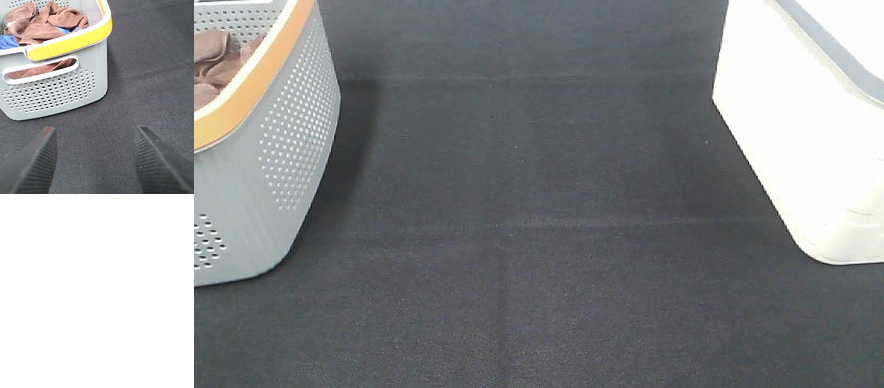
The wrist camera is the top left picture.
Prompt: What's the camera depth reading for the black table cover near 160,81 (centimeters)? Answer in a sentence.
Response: The camera is 47.1 centimeters from the black table cover near 160,81.

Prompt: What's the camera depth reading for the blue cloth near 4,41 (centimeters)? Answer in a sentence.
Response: The camera is 48.2 centimeters from the blue cloth near 4,41.

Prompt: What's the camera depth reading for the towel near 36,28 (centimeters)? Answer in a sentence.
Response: The camera is 46.0 centimeters from the towel near 36,28.

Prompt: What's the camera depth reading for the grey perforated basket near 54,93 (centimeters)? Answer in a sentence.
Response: The camera is 37.5 centimeters from the grey perforated basket near 54,93.

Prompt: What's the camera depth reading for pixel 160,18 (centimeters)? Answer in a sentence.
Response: The camera is 63.0 centimeters from pixel 160,18.

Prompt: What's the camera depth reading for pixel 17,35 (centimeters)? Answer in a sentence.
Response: The camera is 42.7 centimeters from pixel 17,35.

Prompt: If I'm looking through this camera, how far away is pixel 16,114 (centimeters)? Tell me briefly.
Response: Looks like 40.8 centimeters.

